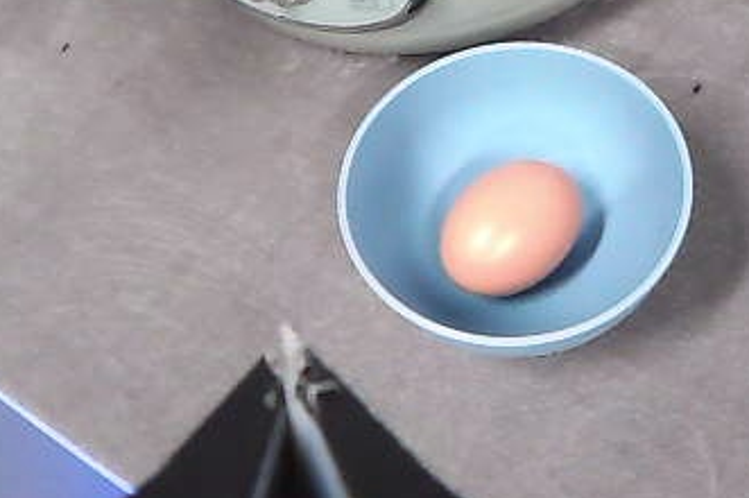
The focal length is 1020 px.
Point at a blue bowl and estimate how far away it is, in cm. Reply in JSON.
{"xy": [483, 107], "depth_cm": 39.5}
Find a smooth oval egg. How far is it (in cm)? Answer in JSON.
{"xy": [512, 225], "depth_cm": 36.3}
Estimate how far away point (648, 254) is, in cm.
34.3
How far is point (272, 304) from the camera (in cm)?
41.6
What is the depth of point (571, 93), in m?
0.38
